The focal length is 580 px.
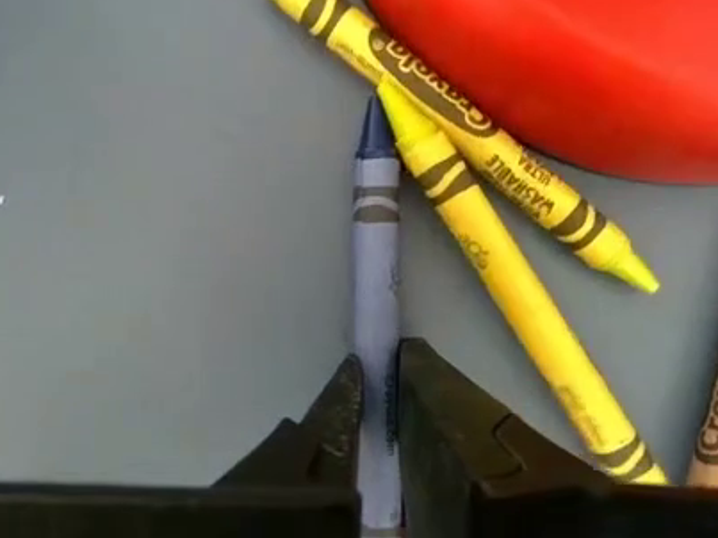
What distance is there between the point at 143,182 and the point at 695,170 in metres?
0.100

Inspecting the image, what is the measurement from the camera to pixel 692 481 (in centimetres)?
11.3

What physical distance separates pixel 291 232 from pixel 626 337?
0.217 feet

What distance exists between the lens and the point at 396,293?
4.13 inches

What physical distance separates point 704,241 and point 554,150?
3.4 centimetres

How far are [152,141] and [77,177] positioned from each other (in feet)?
0.052

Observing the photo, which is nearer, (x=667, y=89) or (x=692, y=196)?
(x=667, y=89)

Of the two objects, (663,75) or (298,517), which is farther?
(663,75)

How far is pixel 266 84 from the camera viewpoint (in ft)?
0.353

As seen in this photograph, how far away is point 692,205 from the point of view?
0.377 ft

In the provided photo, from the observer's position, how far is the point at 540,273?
0.112 m

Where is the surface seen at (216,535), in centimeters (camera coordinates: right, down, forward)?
(-0.9, 1.6, 3.5)

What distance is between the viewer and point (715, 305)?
0.115 metres

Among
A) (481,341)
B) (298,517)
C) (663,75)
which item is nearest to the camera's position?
(298,517)

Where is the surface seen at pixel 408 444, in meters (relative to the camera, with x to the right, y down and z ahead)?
(0.006, 0.024, 0.079)

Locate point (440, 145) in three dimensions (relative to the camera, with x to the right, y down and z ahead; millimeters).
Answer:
(14, -22, 105)

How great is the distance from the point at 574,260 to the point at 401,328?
0.115 feet

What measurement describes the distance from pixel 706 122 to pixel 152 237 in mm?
96

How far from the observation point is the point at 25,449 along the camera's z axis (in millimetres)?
104

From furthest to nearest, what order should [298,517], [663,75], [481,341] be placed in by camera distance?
1. [481,341]
2. [663,75]
3. [298,517]

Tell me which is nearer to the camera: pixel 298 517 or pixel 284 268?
pixel 298 517

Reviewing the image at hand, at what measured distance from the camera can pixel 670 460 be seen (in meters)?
0.115

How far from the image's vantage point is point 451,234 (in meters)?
0.110
